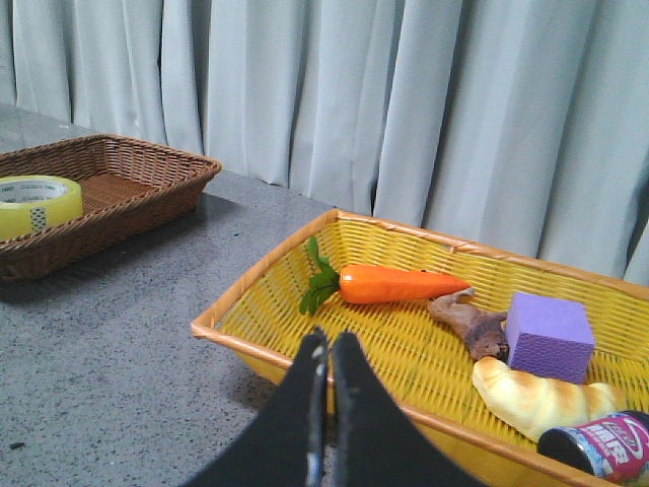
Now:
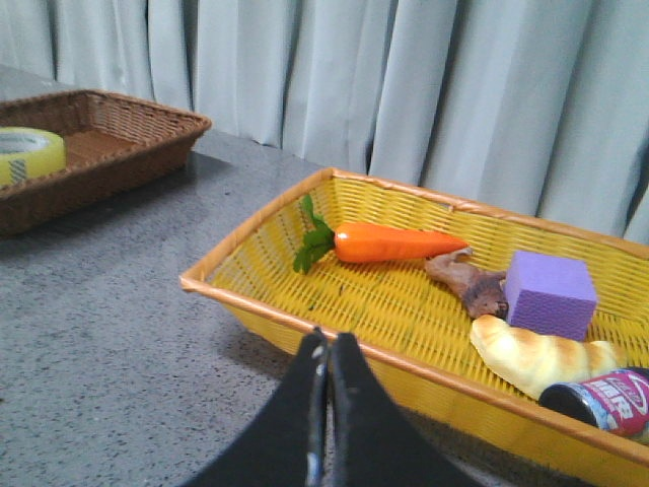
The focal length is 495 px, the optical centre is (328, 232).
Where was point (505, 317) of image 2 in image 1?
[506, 359]
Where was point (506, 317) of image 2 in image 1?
[507, 359]
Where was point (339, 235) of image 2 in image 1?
[344, 278]
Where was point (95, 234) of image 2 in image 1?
[111, 278]
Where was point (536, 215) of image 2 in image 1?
[537, 254]
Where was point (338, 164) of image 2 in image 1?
[343, 204]
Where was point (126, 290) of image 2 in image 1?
[140, 334]
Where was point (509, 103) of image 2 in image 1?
[507, 146]
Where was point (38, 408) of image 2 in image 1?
[57, 452]
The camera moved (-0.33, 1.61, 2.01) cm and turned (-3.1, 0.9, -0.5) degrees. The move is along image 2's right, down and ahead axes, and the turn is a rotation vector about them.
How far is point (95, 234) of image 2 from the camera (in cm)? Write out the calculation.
In image 1: (111, 278)
Lens distortion: small
Without the rotation = (111, 278) rotated by (3.1, -0.9, 0.5) degrees = (102, 249)
Disparity in y = 249 - 234 = 15 px
Pixels from centre = 249 - 232 = 17 px
Depth = (focal length × move down - pixels from centre × move ahead) / disparity = (495 × 1.61 - 17 × 2.01) / 15 = (796.95 - 34.17) / 15 = 762.78 / 15 = 50.9 cm
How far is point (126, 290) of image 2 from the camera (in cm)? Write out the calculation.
In image 1: (140, 334)
Lens distortion: small
Without the rotation = (140, 334) rotated by (3.1, -0.9, 0.5) degrees = (132, 305)
Disparity in y = 305 - 290 = 15 px
Pixels from centre = 305 - 232 = 73 px
Depth = (focal length × move down - pixels from centre × move ahead) / disparity = (495 × 1.61 - 73 × 2.01) / 15 = (796.95 - 146.73) / 15 = 650.22 / 15 = 43.3 cm
